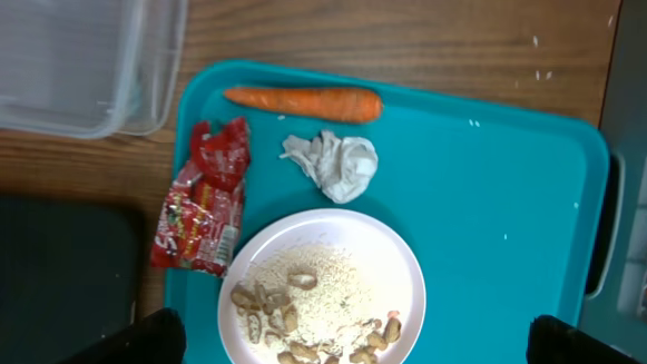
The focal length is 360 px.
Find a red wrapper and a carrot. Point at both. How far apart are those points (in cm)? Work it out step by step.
Red wrapper: pixel (202, 210), depth ≈ 28.9 cm
Carrot: pixel (345, 105), depth ≈ 29.5 cm
Gap in the image plane ≈ 14.4 cm
Depth gap = 29.5 - 28.9 = 0.6 cm
Total distance = sqrt(gap in the image plane^2 + depth gap^2) = sqrt(14.4^2 + 0.6^2) = 14.4 cm
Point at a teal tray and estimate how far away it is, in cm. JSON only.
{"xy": [486, 190], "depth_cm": 36.0}
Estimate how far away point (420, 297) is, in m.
0.35
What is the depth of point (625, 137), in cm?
35.4
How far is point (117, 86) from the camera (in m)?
0.20
